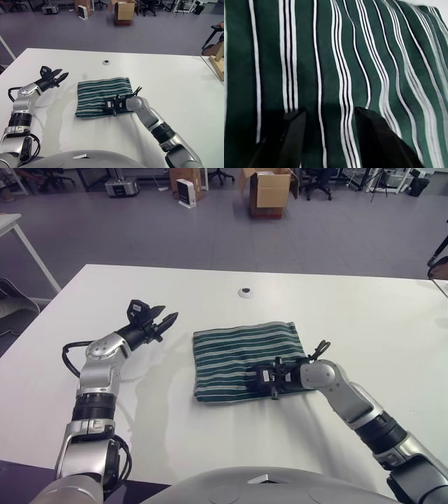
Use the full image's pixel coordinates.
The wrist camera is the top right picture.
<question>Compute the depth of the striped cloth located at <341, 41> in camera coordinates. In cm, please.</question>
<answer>14.0 cm from the camera.</answer>
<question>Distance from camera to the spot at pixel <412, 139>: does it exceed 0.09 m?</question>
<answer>yes</answer>
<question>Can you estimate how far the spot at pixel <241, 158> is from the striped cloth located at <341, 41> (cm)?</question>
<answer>They're about 11.8 cm apart.</answer>
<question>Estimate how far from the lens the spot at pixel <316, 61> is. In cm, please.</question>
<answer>12.0 cm.</answer>
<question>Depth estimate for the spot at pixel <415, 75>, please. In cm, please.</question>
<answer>I'd say 17.5 cm.</answer>
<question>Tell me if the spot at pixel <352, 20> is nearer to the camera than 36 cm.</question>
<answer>yes</answer>
